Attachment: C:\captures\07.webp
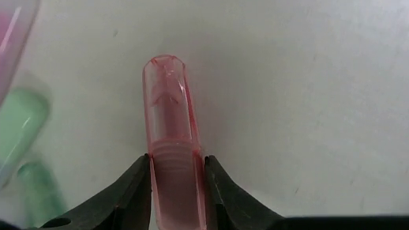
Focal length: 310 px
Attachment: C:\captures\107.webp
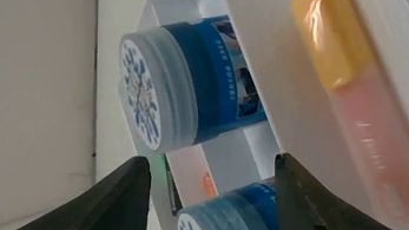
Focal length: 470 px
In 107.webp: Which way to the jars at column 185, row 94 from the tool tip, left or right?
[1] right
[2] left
[2] left
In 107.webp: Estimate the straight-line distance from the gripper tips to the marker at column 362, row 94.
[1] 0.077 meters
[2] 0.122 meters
[1] 0.077 meters
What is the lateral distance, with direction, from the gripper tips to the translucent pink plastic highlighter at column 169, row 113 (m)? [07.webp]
left 0.004 meters
